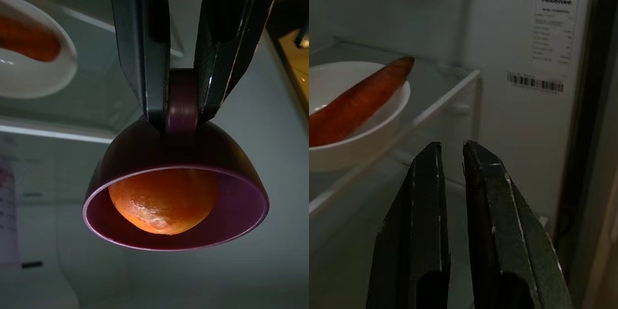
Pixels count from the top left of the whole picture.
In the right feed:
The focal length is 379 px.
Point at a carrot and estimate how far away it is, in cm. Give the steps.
Location: (350, 102)
Edges: (342, 93), (363, 125)
Size in the image = sqrt((363 - 342)^2 + (125 - 93)^2) = 38 px
Physical size ≈ 3.3 cm
Depth = focal length * physical size / size in the image = 379 * 3.3 / 38 = 32.9 cm
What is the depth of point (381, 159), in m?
0.337
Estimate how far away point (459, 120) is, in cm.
52.3
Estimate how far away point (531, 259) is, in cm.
7.0
